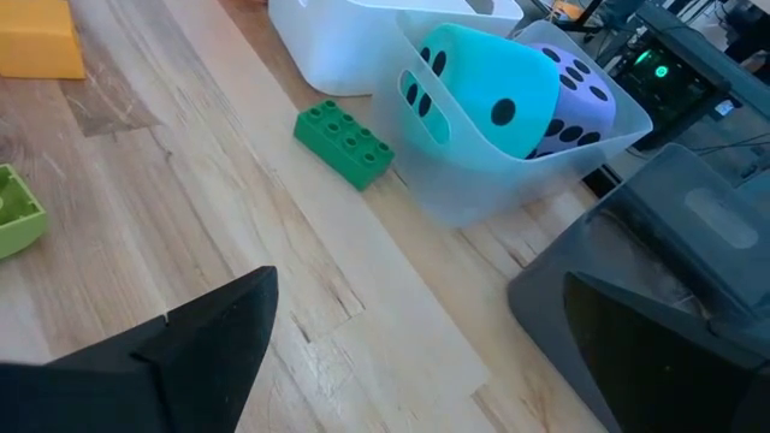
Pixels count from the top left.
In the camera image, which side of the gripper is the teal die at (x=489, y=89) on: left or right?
Right
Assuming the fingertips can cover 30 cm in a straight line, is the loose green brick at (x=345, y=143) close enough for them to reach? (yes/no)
Yes
